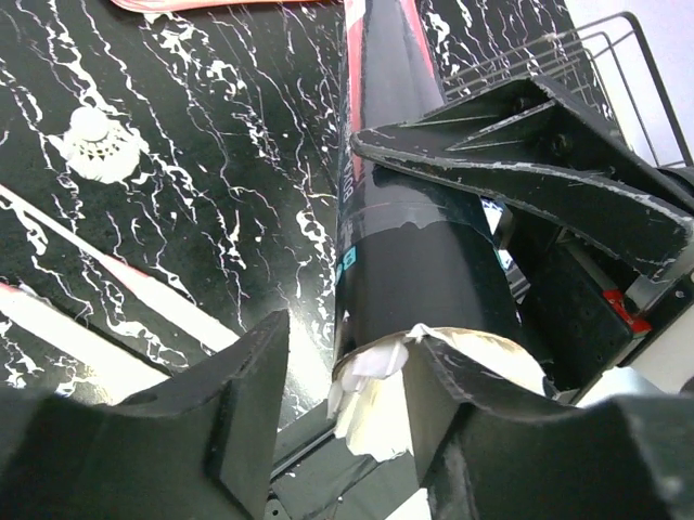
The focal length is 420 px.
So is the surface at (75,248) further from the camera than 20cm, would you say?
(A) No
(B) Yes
(B) Yes
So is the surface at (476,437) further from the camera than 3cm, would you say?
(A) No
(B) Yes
(B) Yes
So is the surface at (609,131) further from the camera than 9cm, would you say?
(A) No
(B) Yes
(B) Yes
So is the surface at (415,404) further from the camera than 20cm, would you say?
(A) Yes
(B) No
(B) No
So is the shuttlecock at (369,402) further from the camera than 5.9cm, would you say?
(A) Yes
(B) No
(A) Yes
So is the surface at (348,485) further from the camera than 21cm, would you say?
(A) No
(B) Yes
(B) Yes
